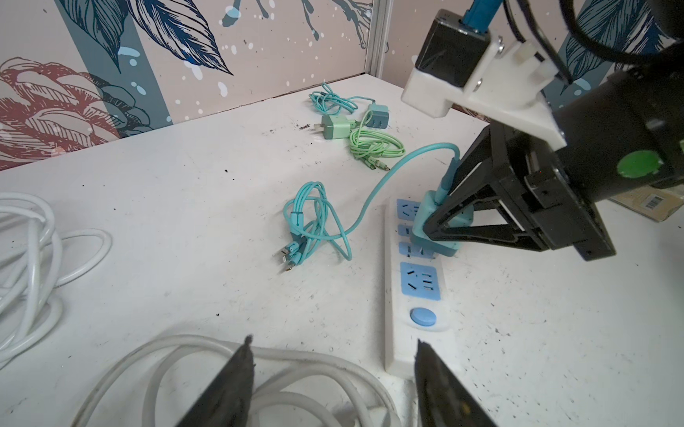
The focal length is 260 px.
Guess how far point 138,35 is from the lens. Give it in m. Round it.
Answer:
approximately 0.41 meters
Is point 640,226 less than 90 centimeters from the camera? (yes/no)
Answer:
yes
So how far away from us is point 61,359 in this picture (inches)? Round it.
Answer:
approximately 8 inches
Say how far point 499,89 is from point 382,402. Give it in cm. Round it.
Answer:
approximately 21 centimeters
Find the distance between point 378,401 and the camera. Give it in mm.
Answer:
approximately 205 millimeters
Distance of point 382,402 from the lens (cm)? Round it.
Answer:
approximately 20 centimeters
